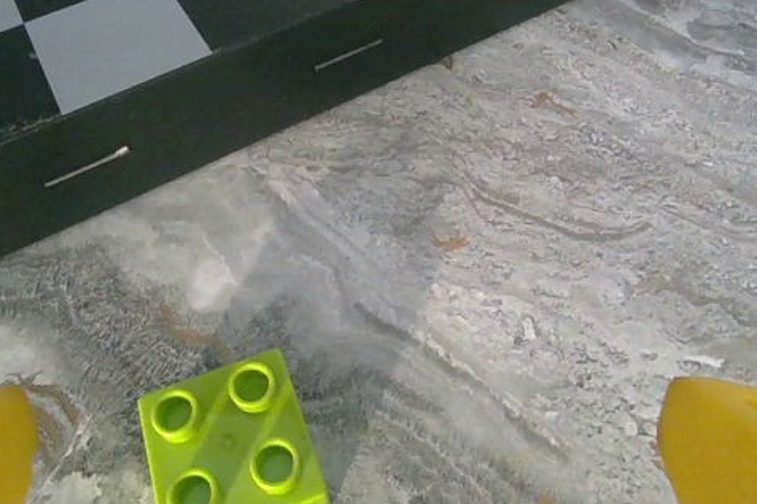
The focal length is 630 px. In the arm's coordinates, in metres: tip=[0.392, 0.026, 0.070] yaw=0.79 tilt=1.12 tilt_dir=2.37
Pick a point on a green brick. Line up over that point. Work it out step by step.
Green brick: at (237, 477)
Going straight down, the gripper lands at: (345, 499)
Gap right in the image: about -0.021 m
Gap up in the image: about -0.001 m
Image right, in the arm's axes = (cos(yaw), sin(yaw)) = (cos(0.79), sin(0.79)) = (0.704, 0.710)
Image up, in the arm's axes = (-sin(yaw), cos(yaw)) = (-0.710, 0.704)
Move = gap right * image right + gap up * image up = -0.021 * (0.704, 0.710) + (-0.001) * (-0.710, 0.704) = (-0.014, -0.016) m
New position = tip + move = (0.392, 0.026) + (-0.014, -0.016) = (0.378, 0.010) m
Length of the move = sqrt((-0.014)^2 + (-0.016)^2) = 0.021 m
Lined up already (within 0.02 m)? 0.021 >= 0.02, so no
